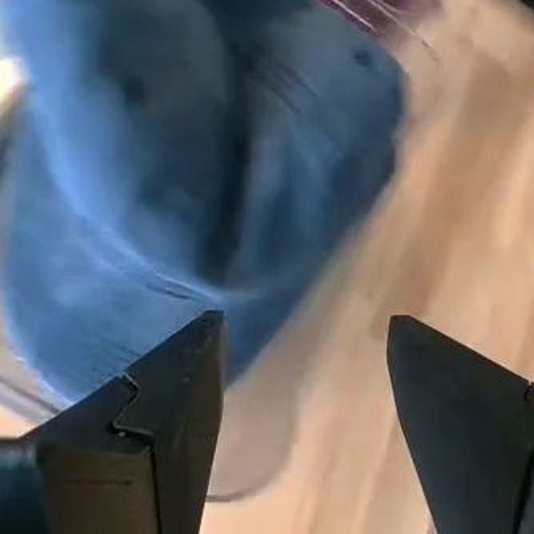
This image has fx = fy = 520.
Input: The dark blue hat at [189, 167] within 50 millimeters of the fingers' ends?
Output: No.
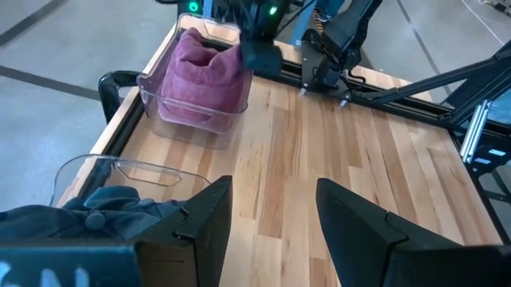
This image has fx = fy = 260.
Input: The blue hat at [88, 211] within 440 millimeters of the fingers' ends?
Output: Yes.
